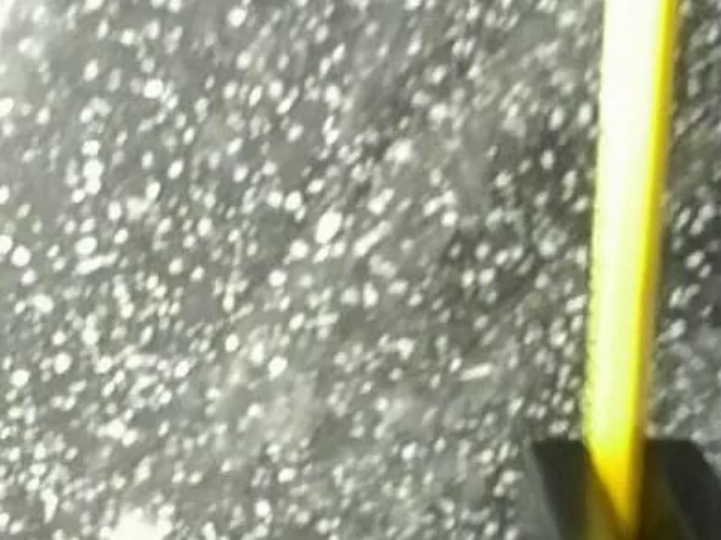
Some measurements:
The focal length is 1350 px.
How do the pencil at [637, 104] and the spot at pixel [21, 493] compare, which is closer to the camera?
the pencil at [637, 104]
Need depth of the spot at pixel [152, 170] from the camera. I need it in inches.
8.9 inches
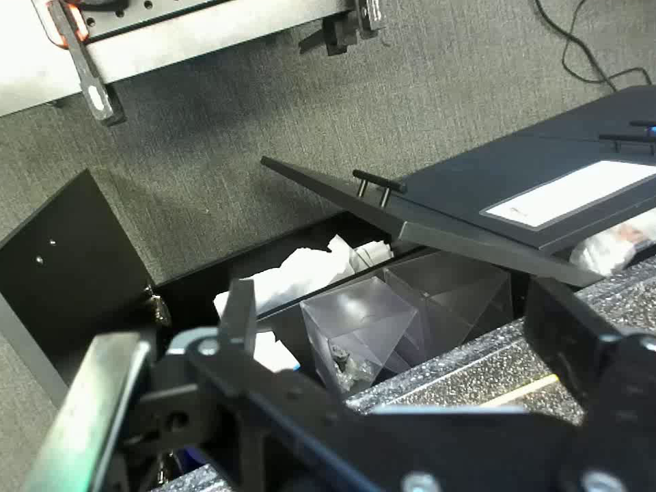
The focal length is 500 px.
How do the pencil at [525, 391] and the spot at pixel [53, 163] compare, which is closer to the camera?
the pencil at [525, 391]
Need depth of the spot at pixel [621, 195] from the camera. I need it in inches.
34.6 inches
